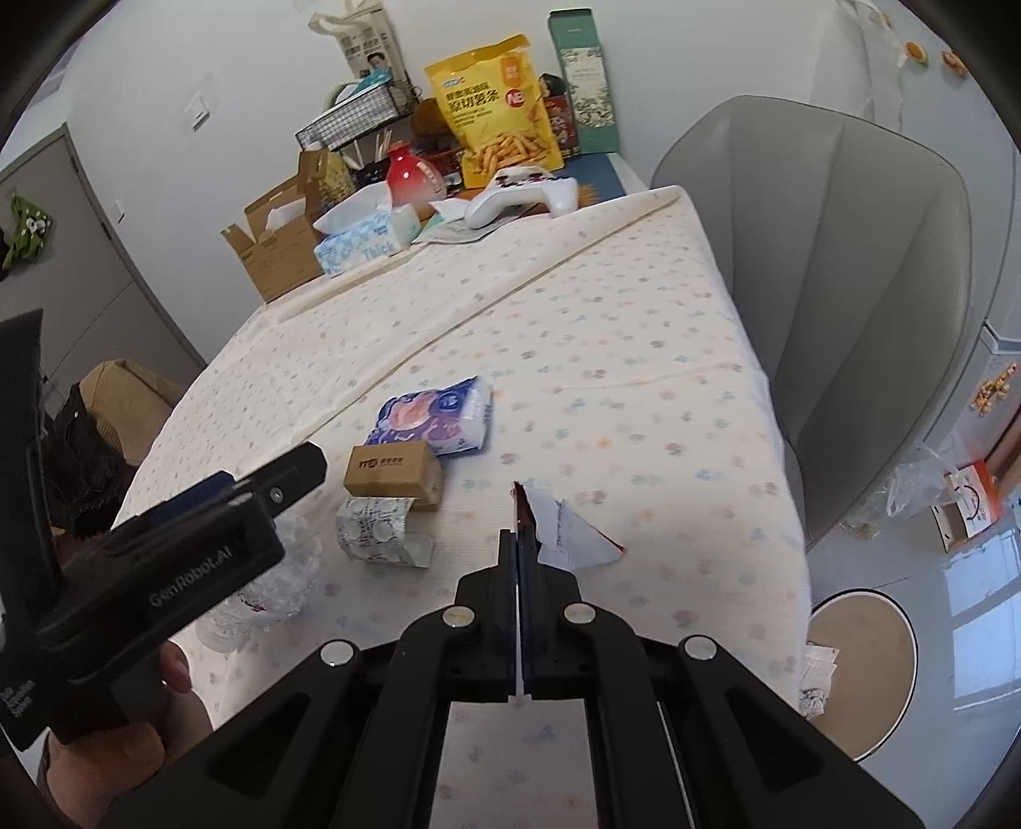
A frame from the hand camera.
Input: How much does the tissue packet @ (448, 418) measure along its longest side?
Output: The true length of the tissue packet @ (448, 418), not its pixel size, is 76 millimeters.
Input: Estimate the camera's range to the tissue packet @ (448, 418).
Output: The range from the camera to the tissue packet @ (448, 418) is 211 millimeters.
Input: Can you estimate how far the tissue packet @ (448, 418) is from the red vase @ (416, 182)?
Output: In the real scene, the red vase @ (416, 182) and the tissue packet @ (448, 418) are separated by 508 millimeters, point to point.
